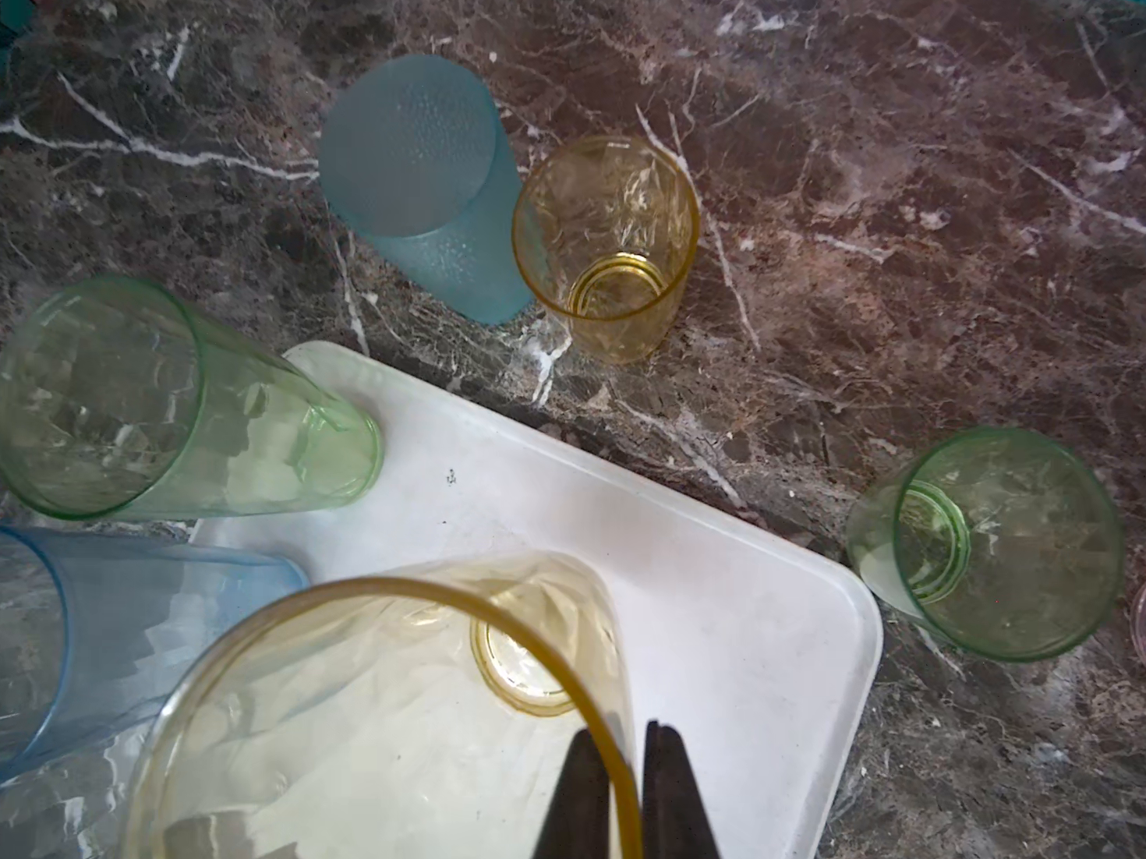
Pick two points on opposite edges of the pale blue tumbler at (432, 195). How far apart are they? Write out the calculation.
Physical span ≈ 7.3 cm
Edge pixels: (347, 224), (515, 168)
Span in the image = sqrt((515 - 347)^2 + (224 - 168)^2) = 177 px
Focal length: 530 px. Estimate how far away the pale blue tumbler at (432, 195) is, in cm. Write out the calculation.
Depth = focal length * physical span / span in the image = 530 * 7.3 / 177 = 21.9 cm
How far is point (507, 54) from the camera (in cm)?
35.5
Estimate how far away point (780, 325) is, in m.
0.31
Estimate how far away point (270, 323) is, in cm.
34.3
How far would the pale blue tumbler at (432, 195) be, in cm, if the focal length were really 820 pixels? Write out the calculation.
Depth = focal length * physical span / span in the image = 820 * 7.3 / 177 = 33.8 cm
